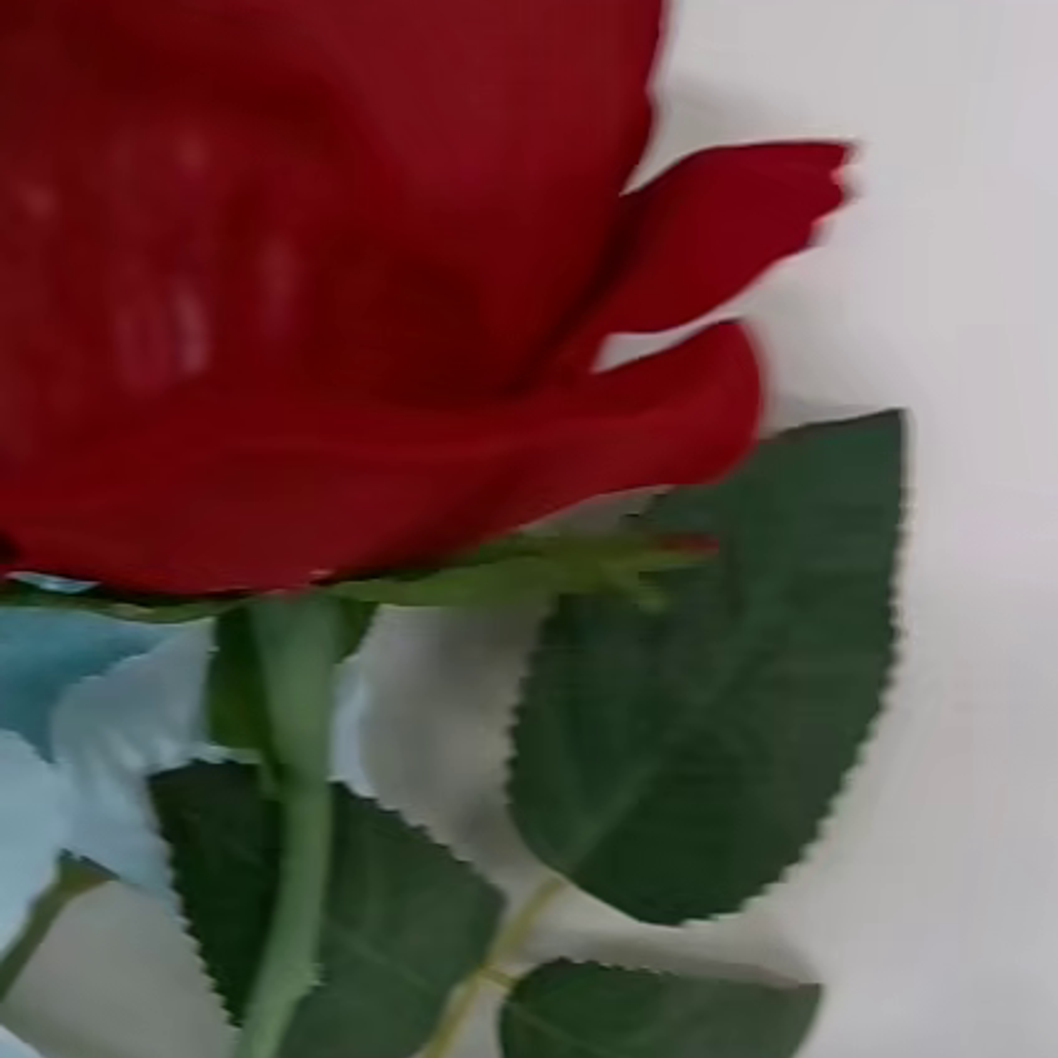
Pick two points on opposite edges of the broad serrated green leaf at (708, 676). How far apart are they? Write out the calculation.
Actual size: about 6.6 cm
Endpoints: (594, 892), (843, 423)
Size in the image = sqrt((843 - 594)^2 + (892 - 423)^2) = 531 px
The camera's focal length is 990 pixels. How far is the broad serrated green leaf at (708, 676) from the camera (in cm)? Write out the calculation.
Depth = focal length * actual size / size in the image = 990 * 6.6 / 531 = 12.3 cm
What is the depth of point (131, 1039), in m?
0.148
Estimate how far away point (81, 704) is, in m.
0.092
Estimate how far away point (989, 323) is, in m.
0.125
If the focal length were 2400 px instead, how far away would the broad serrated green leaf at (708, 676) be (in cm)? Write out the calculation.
Depth = focal length * actual size / size in the image = 2400 * 6.6 / 531 = 29.8 cm
